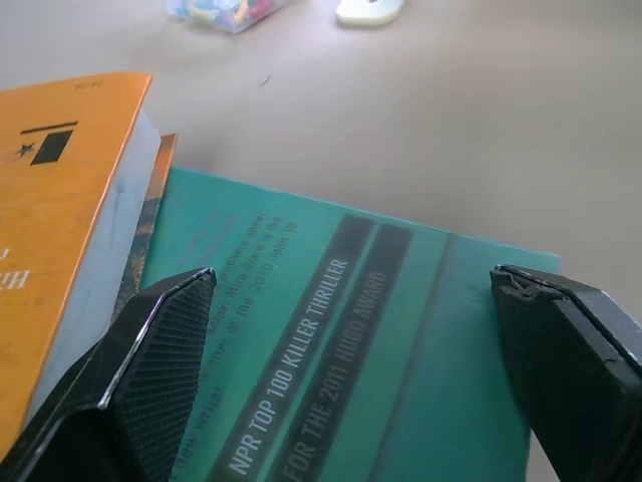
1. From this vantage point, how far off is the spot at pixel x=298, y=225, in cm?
12.4 centimeters
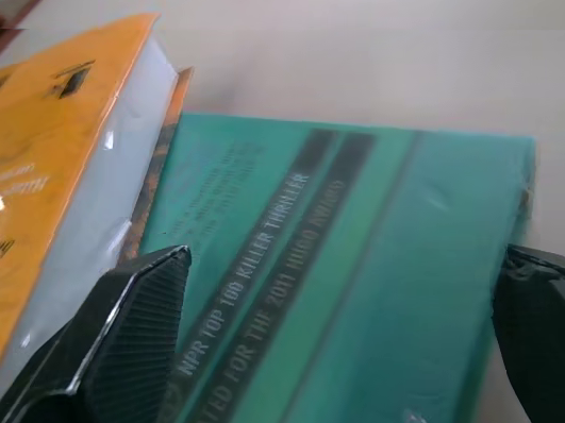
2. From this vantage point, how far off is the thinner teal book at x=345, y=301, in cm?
9.7 centimeters
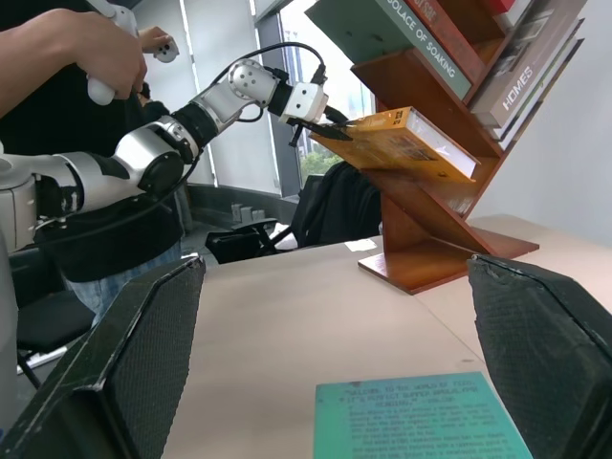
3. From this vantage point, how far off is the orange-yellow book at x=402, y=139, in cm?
45.1 centimeters
